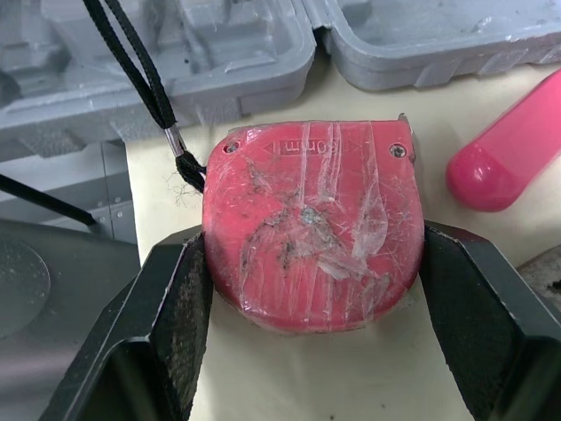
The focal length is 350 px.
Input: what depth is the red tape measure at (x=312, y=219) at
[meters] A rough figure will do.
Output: approx. 0.09 m
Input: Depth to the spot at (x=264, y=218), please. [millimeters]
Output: approx. 87 mm
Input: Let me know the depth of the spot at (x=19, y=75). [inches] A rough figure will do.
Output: approx. 5 in
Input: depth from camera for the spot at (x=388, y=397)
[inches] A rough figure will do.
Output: approx. 3 in
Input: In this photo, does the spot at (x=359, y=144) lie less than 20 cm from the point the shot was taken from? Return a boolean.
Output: true
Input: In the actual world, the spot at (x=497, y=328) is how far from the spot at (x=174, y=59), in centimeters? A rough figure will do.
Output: approx. 12 cm
